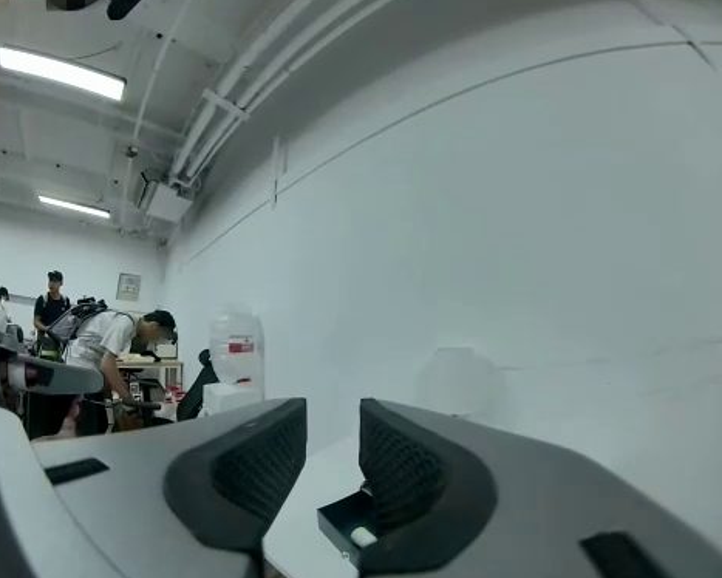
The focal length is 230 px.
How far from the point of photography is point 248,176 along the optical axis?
6.839 feet

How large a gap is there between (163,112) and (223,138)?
4.853 ft

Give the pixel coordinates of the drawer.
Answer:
[343,523]

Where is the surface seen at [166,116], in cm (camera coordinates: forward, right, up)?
(199.3, -248.3, 226.0)

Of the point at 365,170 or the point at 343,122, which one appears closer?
the point at 365,170

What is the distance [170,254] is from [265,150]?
13.355ft

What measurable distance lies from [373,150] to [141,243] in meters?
6.38

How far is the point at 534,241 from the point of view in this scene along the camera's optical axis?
2.168ft

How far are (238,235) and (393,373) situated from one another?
184.3 centimetres

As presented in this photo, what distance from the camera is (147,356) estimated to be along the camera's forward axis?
8.373 feet

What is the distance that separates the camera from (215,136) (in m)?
1.69

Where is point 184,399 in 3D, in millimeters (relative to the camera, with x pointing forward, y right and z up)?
(1543, -1450, -947)

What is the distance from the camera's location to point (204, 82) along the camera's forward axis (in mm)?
1778

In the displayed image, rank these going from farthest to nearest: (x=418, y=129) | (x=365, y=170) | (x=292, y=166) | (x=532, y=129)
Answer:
(x=292, y=166), (x=365, y=170), (x=418, y=129), (x=532, y=129)

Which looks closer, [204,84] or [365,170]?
[365,170]

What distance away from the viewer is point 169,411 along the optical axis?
5.624ft

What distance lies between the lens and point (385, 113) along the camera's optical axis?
112.2 cm

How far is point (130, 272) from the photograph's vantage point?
4.08m
